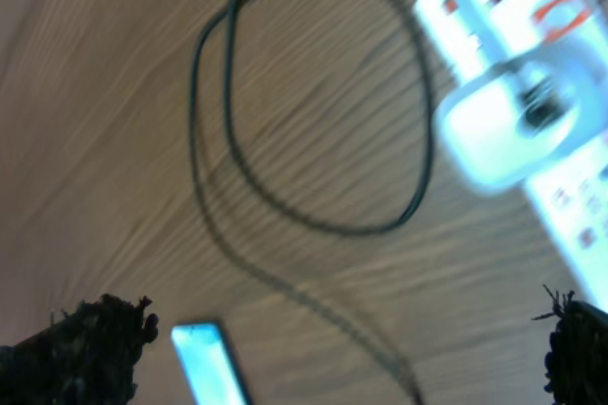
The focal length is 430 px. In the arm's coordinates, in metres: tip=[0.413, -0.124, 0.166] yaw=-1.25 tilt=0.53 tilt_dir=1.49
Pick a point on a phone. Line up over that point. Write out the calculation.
Phone: at (201, 339)
Going straight down, the gripper lands at: (476, 187)
Error right in the image ≈ -0.255 m
Error up in the image ≈ -0.201 m
Image right, in the arm's axes = (cos(yaw), sin(yaw)) = (cos(-1.25), sin(-1.25)) = (0.315, -0.949)
Image up, in the arm's axes = (-sin(yaw), cos(yaw)) = (0.949, 0.315)
Move = error right * image right + error up * image up = -0.255 * (0.315, -0.949) + (-0.201) * (0.949, 0.315) = (-0.271, 0.179) m
New position = tip + move = (0.413, -0.124) + (-0.271, 0.179) = (0.142, 0.055) m
Length of the move = sqrt((-0.271)^2 + 0.179^2) = 0.325 m
Lined up already (within 0.02 m)? 0.325 >= 0.02, so no
